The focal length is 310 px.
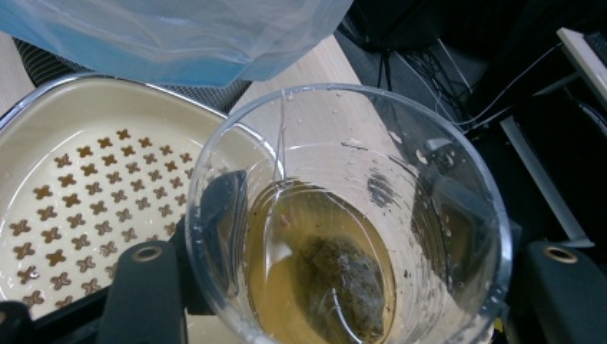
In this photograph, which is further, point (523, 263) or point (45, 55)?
point (45, 55)

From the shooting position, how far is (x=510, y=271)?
7.0 centimetres

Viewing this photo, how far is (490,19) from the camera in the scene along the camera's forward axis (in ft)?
6.362

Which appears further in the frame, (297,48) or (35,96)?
(297,48)

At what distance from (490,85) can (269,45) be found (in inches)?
86.53

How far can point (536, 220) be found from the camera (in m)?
1.099

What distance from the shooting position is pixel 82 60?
157 millimetres

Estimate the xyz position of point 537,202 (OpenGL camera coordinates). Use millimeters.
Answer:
(887, -117, -1167)

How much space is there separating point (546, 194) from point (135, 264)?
1.495 m

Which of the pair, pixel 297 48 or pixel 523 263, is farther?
pixel 297 48

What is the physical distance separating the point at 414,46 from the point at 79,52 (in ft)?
7.222

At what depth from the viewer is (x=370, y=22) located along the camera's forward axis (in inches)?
68.41

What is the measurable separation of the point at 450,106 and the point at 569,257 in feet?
7.451

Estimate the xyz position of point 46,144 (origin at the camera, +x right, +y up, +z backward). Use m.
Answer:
(-0.133, 0.014, -0.160)

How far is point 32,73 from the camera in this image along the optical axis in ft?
0.847

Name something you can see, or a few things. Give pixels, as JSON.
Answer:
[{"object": "clear plastic cup", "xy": [351, 214]}, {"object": "dark tea bag", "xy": [341, 287]}]

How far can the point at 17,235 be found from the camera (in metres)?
0.143

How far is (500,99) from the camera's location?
1909mm
